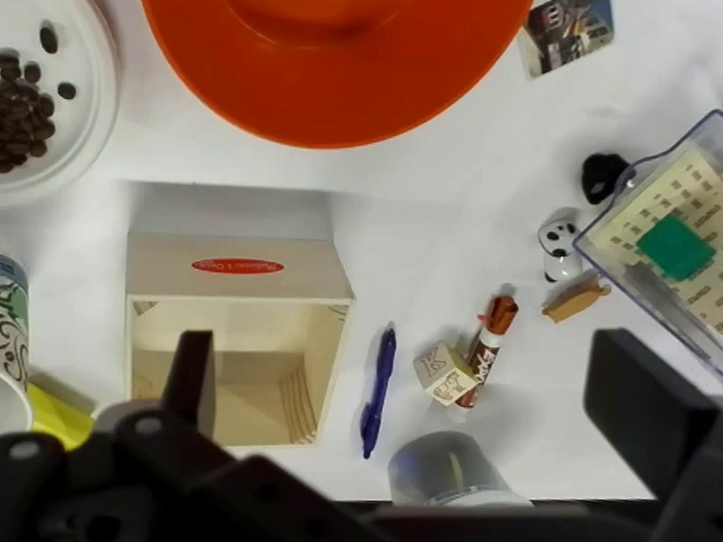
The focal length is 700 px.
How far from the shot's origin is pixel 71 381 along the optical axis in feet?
1.537

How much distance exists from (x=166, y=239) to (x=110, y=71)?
11.3 centimetres

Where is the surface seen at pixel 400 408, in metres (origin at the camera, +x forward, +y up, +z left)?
(0.570, -0.110, -0.030)

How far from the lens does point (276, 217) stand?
43.1cm

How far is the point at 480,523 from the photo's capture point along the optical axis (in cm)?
9.7

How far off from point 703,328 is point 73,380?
1.333 feet

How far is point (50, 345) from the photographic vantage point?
0.445 m

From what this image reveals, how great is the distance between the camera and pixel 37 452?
0.101 metres

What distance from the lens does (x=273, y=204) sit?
1.392 feet

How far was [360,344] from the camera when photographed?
51.5cm

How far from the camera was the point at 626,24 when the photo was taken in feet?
1.288

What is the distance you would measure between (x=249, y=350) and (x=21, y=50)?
252mm

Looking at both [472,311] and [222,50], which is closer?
[222,50]

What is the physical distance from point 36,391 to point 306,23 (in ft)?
0.994

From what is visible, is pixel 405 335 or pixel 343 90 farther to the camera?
pixel 405 335

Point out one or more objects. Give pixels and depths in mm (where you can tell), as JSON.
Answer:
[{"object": "open wooden box", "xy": [239, 270], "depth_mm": 403}, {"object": "white plate", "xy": [75, 140], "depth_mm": 356}, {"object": "brown marker", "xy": [491, 340], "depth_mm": 520}, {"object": "letter block", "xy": [445, 373], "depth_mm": 514}, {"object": "lidded clear tub", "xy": [442, 467]}, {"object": "purple pen", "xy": [379, 388], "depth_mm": 535}]

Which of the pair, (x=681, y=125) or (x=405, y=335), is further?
(x=405, y=335)

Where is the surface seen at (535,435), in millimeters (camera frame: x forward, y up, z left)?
(630, -142, -148)
